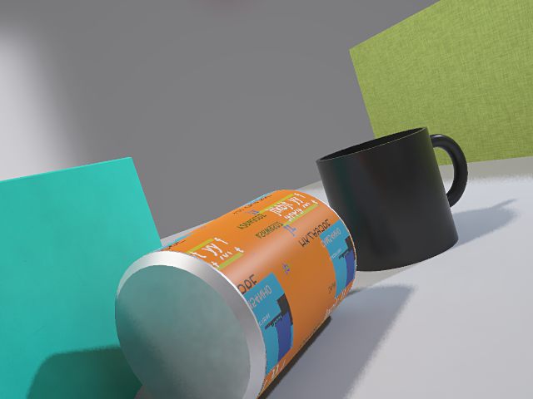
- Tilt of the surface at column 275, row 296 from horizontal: 80 deg
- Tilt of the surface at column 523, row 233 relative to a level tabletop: 0 deg
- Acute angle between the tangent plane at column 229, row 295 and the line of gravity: 18 deg
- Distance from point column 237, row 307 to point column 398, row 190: 17.1cm
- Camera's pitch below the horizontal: 6 deg
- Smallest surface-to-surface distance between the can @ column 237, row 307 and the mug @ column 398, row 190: 5.6cm
